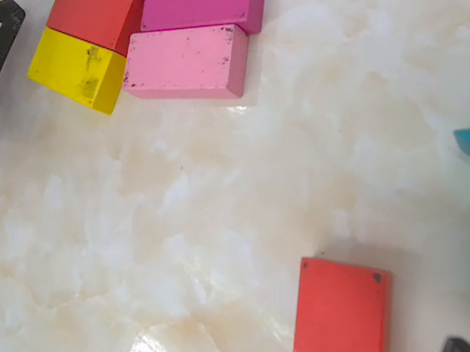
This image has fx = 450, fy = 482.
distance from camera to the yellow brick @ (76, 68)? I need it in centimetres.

about 24.7 cm

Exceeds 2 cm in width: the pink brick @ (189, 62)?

yes

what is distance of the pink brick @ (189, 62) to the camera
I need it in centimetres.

about 20.9 cm

